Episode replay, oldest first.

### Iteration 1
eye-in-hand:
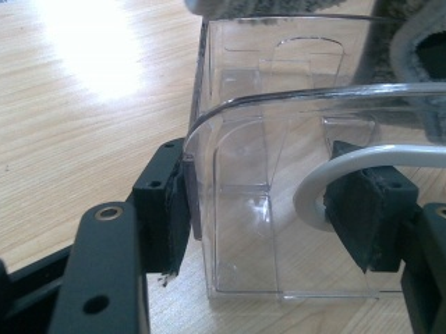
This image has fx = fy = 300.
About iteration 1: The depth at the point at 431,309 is 65 mm.

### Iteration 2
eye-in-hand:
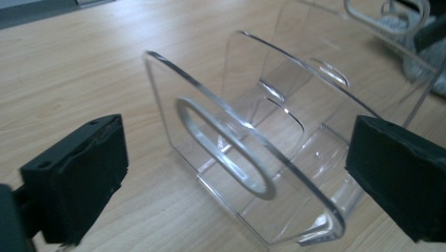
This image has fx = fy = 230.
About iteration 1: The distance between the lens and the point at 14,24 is 366 mm.
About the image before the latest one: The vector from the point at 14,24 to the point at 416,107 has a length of 437 mm.
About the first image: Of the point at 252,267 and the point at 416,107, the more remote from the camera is the point at 252,267.
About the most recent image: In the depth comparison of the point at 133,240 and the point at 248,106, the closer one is the point at 133,240.
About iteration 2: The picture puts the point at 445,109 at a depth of 310 mm.
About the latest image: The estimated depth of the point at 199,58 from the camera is 342 mm.
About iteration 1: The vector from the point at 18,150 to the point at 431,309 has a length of 275 mm.
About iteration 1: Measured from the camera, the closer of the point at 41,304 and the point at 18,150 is the point at 41,304.
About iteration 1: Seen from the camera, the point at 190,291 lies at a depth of 178 mm.
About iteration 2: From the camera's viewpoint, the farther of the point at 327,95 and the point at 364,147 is the point at 327,95.
